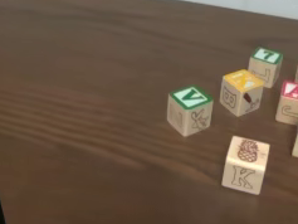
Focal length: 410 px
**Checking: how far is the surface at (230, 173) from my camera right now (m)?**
around 0.31 metres

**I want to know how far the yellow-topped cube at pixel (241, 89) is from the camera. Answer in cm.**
around 38 centimetres

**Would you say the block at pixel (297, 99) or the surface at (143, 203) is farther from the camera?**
the block at pixel (297, 99)

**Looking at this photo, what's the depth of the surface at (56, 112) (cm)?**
around 40 centimetres

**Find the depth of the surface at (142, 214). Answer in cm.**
around 31 centimetres

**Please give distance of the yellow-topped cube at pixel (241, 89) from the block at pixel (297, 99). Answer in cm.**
around 5 centimetres

